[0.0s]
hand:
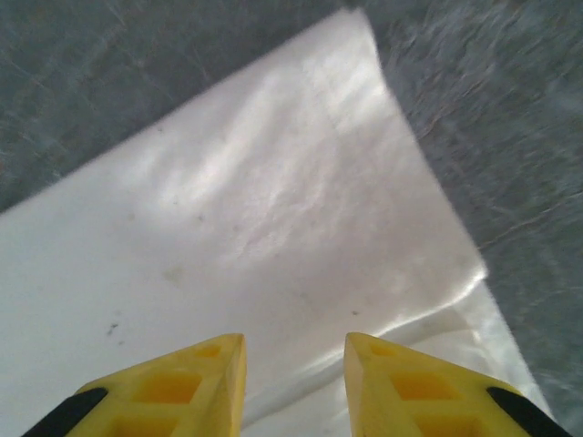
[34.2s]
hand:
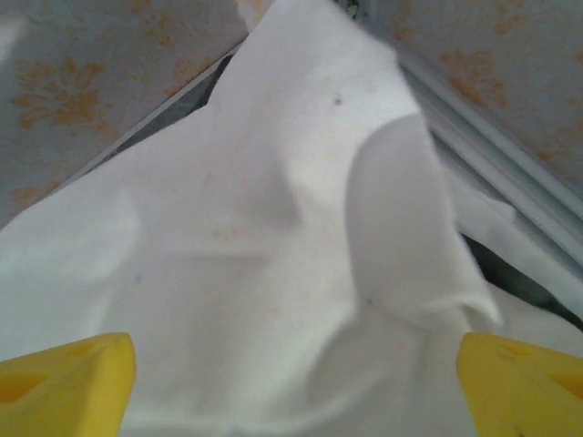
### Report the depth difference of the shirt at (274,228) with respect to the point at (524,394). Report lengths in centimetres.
The difference in camera distance, the shirt at (274,228) minus the point at (524,394), is 6.3 cm.

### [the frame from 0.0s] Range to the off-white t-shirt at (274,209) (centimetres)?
The camera sees the off-white t-shirt at (274,209) at a depth of 14.4 cm.

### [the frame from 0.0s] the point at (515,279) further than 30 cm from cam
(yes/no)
no

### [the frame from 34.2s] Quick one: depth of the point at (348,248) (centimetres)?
The estimated depth of the point at (348,248) from the camera is 13.1 cm.

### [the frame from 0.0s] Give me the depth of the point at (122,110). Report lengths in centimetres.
Judging by eye, the point at (122,110) is 14.7 cm from the camera.

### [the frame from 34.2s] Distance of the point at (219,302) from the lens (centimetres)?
Measured from the camera, the point at (219,302) is 12.9 cm away.

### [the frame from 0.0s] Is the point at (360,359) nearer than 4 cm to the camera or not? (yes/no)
no

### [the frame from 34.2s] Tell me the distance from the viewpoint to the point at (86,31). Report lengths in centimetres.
The point at (86,31) has a depth from the camera of 20.7 cm.

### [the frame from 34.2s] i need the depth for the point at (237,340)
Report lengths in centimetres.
The point at (237,340) has a depth from the camera of 12.5 cm.

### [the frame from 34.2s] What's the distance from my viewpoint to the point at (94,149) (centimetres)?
Relative to the camera, the point at (94,149) sits at a depth of 25.1 cm.

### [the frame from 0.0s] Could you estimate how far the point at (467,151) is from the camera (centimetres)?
In camera coordinates, the point at (467,151) has a depth of 13.4 cm.

